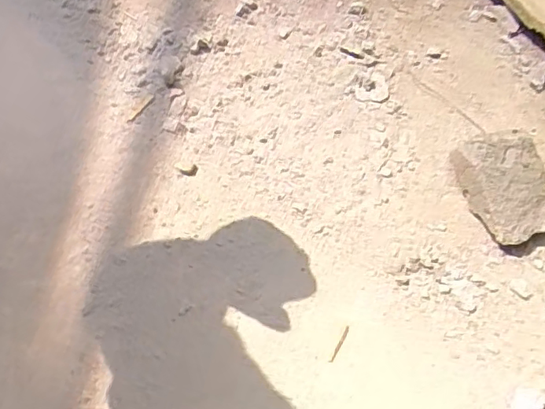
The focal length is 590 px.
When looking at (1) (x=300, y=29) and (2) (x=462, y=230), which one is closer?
(2) (x=462, y=230)

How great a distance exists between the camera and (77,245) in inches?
19.98

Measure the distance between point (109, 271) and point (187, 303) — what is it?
7.4cm

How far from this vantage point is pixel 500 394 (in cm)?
45.7

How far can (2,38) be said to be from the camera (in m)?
0.637

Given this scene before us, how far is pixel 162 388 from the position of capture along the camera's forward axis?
0.445 meters

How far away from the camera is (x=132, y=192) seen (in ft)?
1.782

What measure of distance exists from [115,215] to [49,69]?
202mm

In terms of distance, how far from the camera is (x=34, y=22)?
0.658 metres

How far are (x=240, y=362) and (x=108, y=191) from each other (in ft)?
0.657

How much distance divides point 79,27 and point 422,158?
402 mm

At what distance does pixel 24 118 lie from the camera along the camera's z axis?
581mm

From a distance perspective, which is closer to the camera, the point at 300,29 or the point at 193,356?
the point at 193,356

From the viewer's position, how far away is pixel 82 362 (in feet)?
1.485

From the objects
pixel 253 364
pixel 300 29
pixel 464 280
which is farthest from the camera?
pixel 300 29

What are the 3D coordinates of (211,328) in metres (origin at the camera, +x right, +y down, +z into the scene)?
(-0.049, 0.099, 0.475)

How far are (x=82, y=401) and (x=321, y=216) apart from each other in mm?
249

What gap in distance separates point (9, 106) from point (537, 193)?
1.672ft

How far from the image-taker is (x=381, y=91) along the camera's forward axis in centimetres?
63.0

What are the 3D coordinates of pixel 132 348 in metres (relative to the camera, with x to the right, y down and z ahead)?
(-0.109, 0.112, 0.463)

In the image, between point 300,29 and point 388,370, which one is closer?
point 388,370

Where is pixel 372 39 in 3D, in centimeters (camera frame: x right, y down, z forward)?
(11.3, -18.7, 67.4)

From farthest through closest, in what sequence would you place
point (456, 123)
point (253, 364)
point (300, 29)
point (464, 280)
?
point (300, 29) → point (456, 123) → point (464, 280) → point (253, 364)
